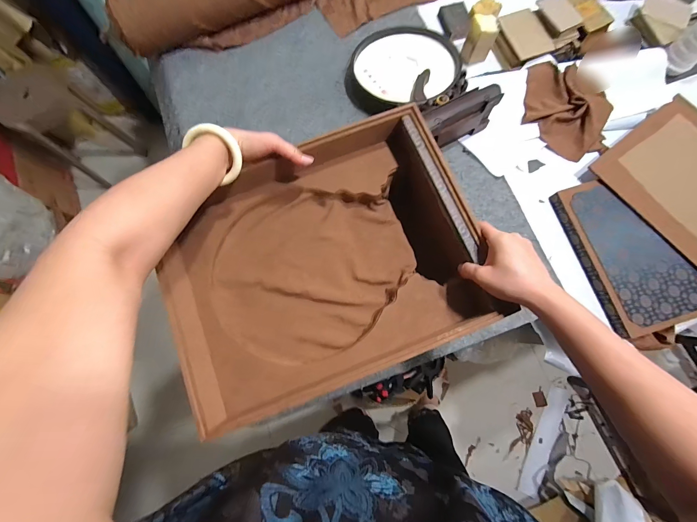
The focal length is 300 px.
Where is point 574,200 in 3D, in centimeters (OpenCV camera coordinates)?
(52.3, -14.1, 69.1)

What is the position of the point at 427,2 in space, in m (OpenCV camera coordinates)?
(0.221, -0.726, 0.839)

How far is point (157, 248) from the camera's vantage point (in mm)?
308

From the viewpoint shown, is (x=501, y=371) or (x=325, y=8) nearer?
(x=325, y=8)

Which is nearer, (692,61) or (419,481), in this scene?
(419,481)

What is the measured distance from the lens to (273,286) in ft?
1.54

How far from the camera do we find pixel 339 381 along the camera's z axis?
37.9cm

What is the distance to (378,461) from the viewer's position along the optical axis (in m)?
0.25

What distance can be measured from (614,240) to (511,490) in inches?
41.55

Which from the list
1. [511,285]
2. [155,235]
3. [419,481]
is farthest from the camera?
[511,285]

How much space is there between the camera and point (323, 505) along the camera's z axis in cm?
19.1

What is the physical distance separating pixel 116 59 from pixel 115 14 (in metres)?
0.90

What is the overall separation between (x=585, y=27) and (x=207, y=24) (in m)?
0.98

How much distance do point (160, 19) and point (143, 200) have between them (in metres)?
0.73

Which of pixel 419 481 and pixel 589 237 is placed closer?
pixel 419 481

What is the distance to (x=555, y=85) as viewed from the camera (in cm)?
75.4

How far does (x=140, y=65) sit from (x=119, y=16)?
70.8 cm

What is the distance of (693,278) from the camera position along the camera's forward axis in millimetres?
646

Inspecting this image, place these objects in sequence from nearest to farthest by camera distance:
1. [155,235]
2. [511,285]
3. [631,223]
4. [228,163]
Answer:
[155,235]
[511,285]
[228,163]
[631,223]

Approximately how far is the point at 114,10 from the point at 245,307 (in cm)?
79.4

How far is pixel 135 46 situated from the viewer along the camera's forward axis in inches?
29.28

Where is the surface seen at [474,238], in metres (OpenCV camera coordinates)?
(0.172, -0.031, 0.407)

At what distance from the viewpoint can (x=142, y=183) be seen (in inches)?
11.55
